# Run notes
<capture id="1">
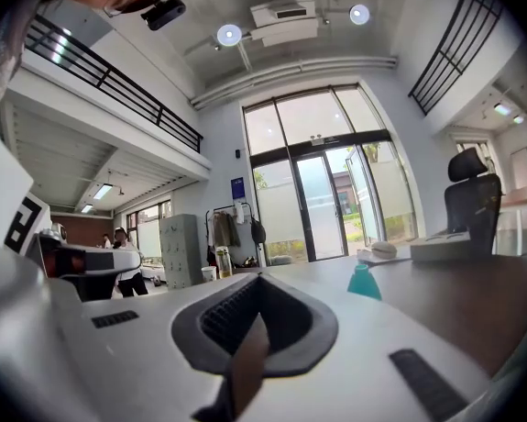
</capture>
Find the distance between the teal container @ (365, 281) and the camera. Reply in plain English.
Roughly 0.6 feet from the viewpoint.

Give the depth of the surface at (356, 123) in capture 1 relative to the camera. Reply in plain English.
Maybe 8.4 feet.

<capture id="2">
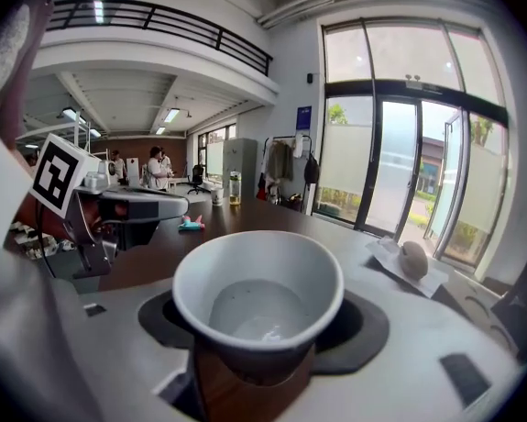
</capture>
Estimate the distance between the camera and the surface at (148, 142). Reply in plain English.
14.9 feet or so.

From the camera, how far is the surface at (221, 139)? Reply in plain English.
Its depth is about 14.8 feet.

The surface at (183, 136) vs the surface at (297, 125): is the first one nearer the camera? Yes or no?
no

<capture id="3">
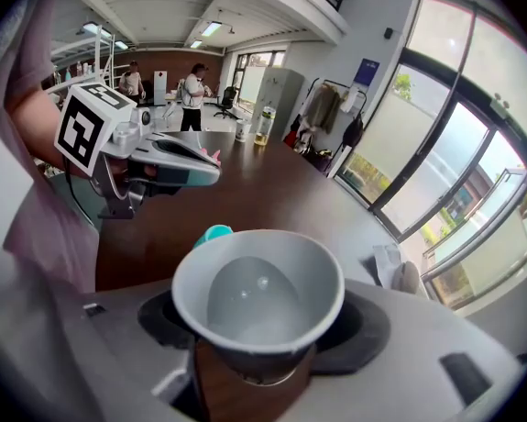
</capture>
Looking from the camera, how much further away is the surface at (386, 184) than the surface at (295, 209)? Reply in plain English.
Roughly 4.6 feet farther from the camera.

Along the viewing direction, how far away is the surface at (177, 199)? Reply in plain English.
Approximately 1.0 feet.

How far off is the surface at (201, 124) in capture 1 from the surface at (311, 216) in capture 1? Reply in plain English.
Somewhere around 12.4 feet.

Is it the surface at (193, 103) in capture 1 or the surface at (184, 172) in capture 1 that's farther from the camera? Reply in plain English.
The surface at (193, 103) in capture 1 is the more distant one.

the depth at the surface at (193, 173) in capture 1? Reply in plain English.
Depth: 8.7 feet.

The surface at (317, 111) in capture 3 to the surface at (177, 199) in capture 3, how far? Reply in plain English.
Just about 7.6 feet.

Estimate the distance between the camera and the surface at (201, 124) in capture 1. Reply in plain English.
Looks like 10.9 feet.

